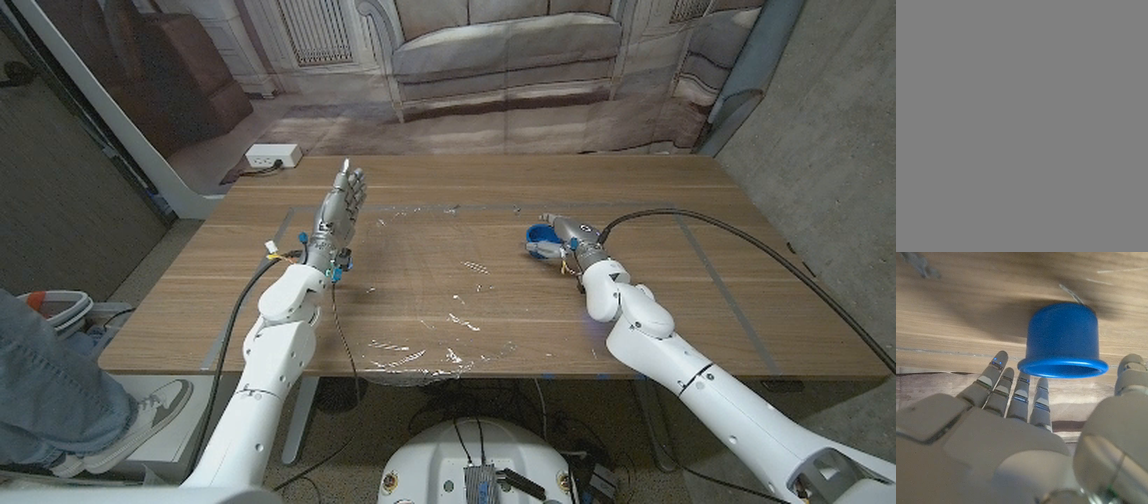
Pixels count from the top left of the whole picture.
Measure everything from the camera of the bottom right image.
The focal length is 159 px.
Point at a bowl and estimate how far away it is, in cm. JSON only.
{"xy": [1063, 340], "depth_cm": 11.1}
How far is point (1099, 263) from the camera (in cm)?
8.8
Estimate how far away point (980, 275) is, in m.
0.102
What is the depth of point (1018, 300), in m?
0.127
